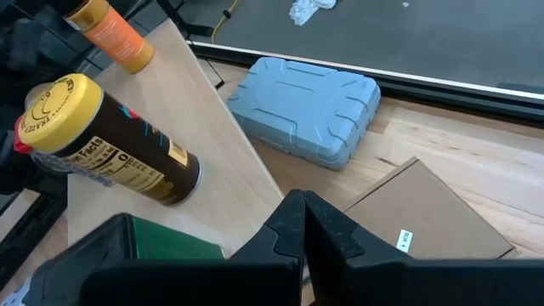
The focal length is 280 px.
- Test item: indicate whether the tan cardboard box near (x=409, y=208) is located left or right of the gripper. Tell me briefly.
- Hmm, right.
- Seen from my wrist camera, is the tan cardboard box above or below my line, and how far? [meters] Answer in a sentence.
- That's 0.075 meters down, gripper frame.
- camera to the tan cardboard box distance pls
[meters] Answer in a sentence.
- The tan cardboard box sits about 0.244 meters away.
